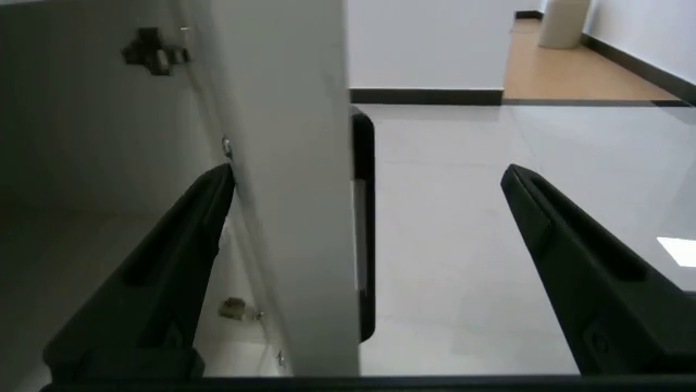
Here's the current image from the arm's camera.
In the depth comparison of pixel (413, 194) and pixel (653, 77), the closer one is pixel (413, 194).
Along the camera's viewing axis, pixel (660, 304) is 0.2 ft out.
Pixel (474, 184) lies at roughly 3.8 ft from the camera.
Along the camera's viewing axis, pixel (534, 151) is 4.3 ft out.
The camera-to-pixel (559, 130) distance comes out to 4.7 ft.
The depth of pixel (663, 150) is 4.2 ft.
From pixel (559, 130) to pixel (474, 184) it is 1.9 ft.
